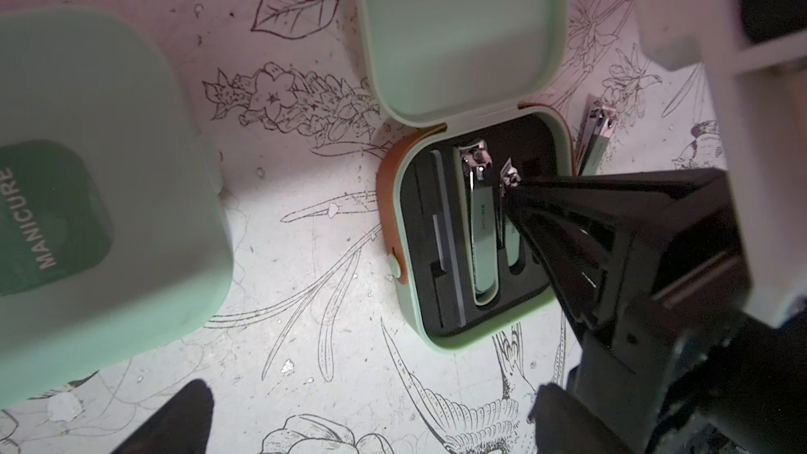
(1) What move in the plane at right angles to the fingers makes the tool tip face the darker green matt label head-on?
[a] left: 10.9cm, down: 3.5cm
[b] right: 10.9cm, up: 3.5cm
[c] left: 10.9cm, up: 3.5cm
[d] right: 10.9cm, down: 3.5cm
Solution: [c] left: 10.9cm, up: 3.5cm
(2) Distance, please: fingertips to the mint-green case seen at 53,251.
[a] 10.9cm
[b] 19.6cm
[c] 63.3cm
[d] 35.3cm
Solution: [a] 10.9cm
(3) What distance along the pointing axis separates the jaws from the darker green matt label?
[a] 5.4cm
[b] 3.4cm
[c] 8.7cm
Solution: [b] 3.4cm
